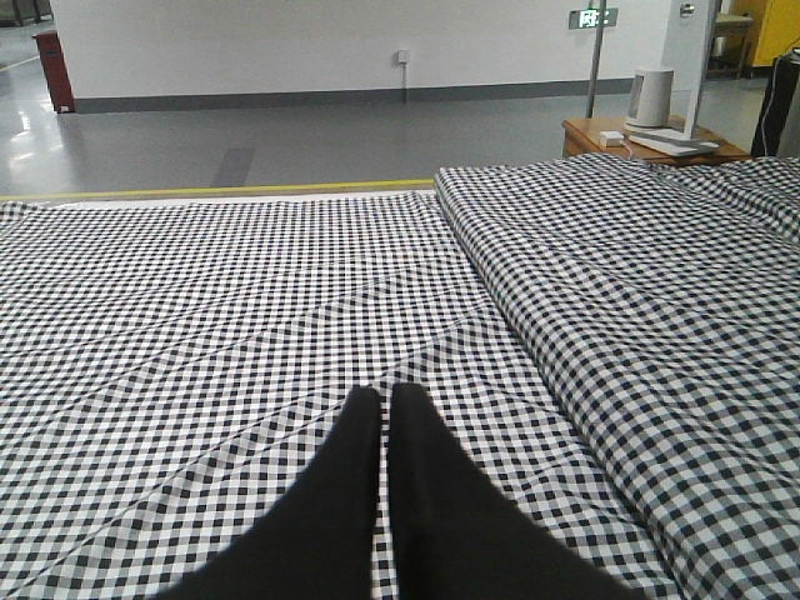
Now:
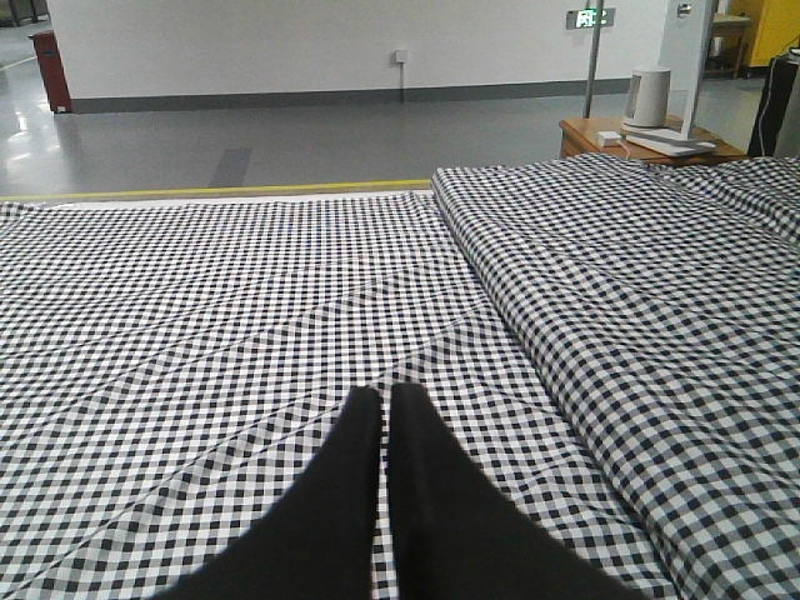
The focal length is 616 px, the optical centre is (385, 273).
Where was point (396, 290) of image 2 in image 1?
[399, 290]
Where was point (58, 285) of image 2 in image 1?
[62, 284]
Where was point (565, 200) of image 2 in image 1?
[568, 200]
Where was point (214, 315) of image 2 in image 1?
[217, 314]
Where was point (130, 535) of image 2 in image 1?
[134, 533]
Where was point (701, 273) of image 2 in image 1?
[704, 272]
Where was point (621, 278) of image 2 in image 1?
[624, 277]
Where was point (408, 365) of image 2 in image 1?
[410, 364]
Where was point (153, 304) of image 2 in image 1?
[156, 303]
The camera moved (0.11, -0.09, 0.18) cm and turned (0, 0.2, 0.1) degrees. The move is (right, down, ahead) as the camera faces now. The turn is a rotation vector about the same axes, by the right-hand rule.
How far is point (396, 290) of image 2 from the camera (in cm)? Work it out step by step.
Same point in image 1: (399, 290)
Lens distortion: small
Without the rotation = (399, 290) rotated by (0, -0.2, -0.1) degrees = (397, 290)
Disparity in x = 397 − 396 = 1 px, too small to triangulate
Depth ≈ 108.1 cm
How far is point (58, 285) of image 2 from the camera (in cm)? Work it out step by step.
Same point in image 1: (62, 284)
Lens distortion: small
Without the rotation = (62, 284) rotated by (0, -0.2, -0.1) degrees = (59, 285)
Disparity in x = 59 − 58 = 1 px, too small to triangulate
Depth ≈ 113.1 cm
